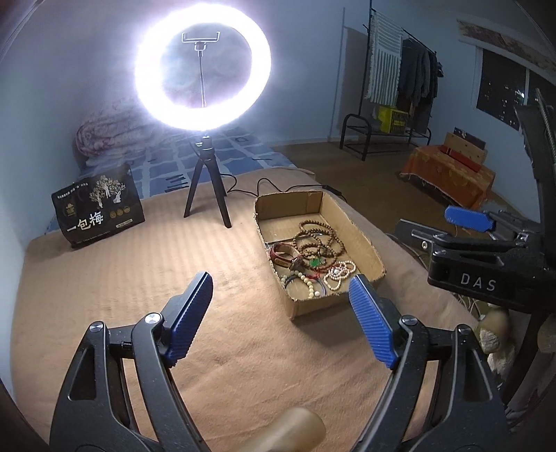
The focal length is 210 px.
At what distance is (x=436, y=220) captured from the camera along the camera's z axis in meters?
1.10

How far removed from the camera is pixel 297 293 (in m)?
0.34

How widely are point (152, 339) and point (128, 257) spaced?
41.0 cm

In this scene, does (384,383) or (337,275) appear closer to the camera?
(384,383)

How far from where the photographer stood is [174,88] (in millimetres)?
312

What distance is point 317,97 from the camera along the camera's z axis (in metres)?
1.80

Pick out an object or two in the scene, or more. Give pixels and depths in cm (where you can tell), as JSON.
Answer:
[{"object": "long brown bead string", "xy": [318, 239]}, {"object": "green pendant", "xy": [315, 262], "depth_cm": 38.6}, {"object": "black snack bag", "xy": [98, 208], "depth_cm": 37.2}, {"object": "black tripod", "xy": [215, 179], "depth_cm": 44.3}, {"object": "shallow cardboard box", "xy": [365, 239], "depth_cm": 36.4}, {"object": "pale bead necklace", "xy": [338, 275]}]

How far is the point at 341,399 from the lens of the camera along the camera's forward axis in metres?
0.20

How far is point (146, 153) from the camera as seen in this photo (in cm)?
88.7

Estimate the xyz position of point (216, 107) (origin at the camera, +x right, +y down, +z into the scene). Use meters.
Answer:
(-0.122, -0.219, 0.366)

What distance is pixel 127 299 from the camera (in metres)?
0.29

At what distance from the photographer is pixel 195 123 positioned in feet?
1.21

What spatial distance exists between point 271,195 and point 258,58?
0.29 meters

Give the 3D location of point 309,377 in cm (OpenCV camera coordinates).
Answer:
(4.1, 21.1, 22.8)

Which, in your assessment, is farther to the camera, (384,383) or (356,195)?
(356,195)

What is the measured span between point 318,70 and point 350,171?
1.03m

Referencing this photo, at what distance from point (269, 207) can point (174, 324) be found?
407 mm
